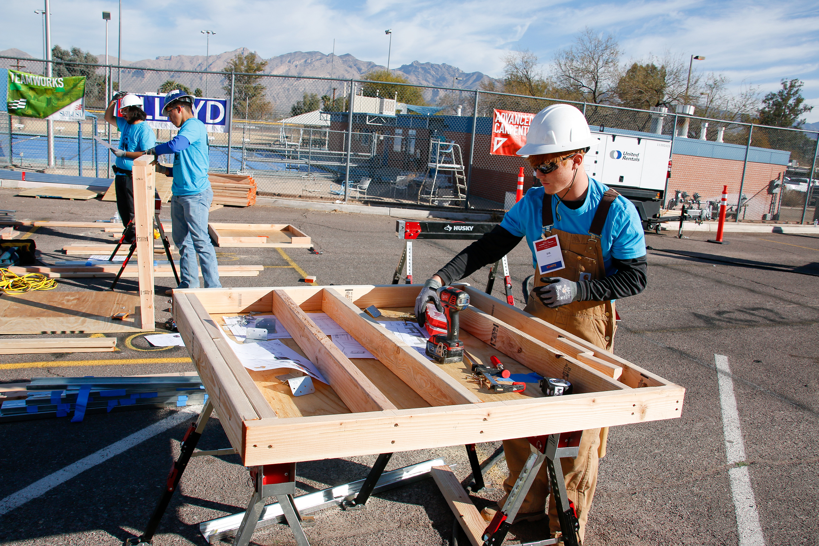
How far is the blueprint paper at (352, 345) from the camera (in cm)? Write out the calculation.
Opposite edges: (330, 335), (375, 357)
Actual size: about 25.6 cm
Apparent size = sqrt((375 - 330)^2 + (357 - 335)^2) = 50 px
Focal length: about 530 px
Depth = focal length * actual size / apparent size = 530 * 25.6 / 50 = 271.4 cm
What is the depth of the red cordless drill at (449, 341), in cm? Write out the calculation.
Opposite edges: (451, 286), (442, 364)
Actual size: about 38.5 cm
Apparent size = sqrt((451 - 442)^2 + (364 - 286)^2) = 79 px
Depth = focal length * actual size / apparent size = 530 * 38.5 / 79 = 258.3 cm
